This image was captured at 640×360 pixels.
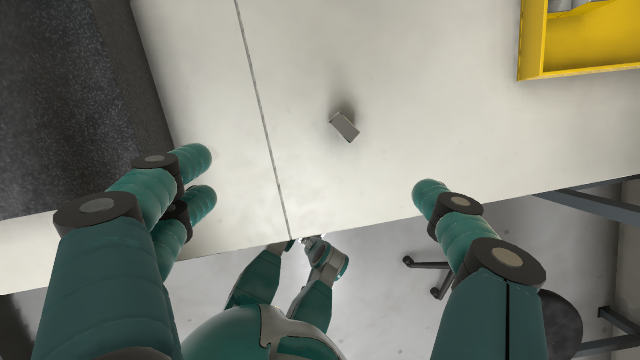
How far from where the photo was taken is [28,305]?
1346mm

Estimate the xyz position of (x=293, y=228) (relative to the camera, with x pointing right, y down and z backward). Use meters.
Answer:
(-0.039, 0.071, -0.363)

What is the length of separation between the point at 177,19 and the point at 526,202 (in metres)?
1.64

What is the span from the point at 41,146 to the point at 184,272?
4.175 feet

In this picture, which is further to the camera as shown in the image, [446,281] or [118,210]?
[446,281]

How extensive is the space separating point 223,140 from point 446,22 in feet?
1.07

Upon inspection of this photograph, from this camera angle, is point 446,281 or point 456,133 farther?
point 446,281

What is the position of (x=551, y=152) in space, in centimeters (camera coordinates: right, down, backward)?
(32.9, -3.9, -35.0)

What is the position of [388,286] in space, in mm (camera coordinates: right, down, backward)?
(384, 598, -1381)

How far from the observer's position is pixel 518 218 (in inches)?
51.91

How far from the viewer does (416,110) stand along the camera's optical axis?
33.3 centimetres

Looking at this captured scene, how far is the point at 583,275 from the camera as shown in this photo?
139.9cm

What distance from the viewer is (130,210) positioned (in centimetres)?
6.7

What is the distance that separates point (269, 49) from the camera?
0.31 metres

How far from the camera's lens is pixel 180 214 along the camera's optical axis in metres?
0.10

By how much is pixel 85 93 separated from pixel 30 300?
73.90 inches

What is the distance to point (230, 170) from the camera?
0.34m

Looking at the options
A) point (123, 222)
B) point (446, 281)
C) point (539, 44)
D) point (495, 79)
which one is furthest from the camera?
point (446, 281)

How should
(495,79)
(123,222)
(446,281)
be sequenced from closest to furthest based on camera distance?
(123,222), (495,79), (446,281)

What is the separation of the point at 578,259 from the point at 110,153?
206.4 centimetres

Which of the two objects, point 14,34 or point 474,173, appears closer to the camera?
point 14,34

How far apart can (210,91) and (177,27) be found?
83mm

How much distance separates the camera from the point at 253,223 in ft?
1.18
